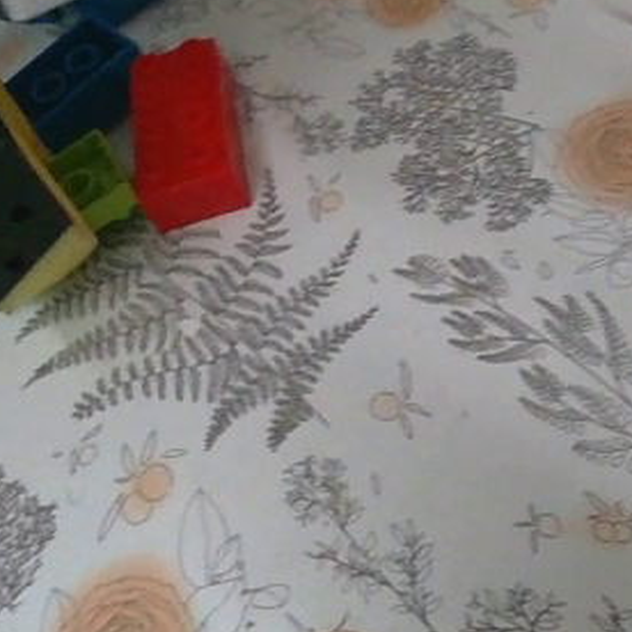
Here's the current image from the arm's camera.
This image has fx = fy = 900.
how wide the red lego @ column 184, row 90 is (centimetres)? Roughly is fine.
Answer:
3
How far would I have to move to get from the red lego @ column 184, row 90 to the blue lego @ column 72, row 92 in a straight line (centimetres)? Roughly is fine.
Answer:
5
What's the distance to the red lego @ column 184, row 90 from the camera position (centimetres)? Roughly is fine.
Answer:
30
